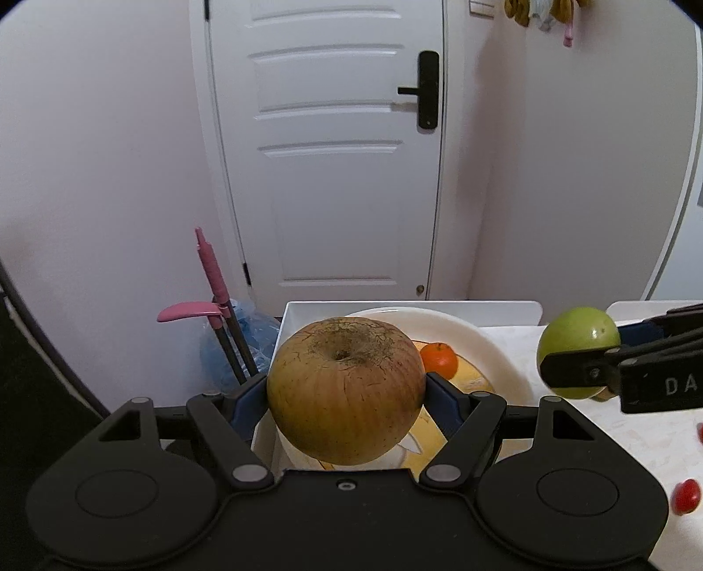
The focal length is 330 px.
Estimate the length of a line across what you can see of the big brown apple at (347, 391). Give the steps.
Actual size: about 6.4 cm
Edge pixels: (266, 391), (425, 391)
Apparent size = 425 - 266 = 159 px
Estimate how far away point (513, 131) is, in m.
0.82
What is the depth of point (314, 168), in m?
1.07
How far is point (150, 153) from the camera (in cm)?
69.2
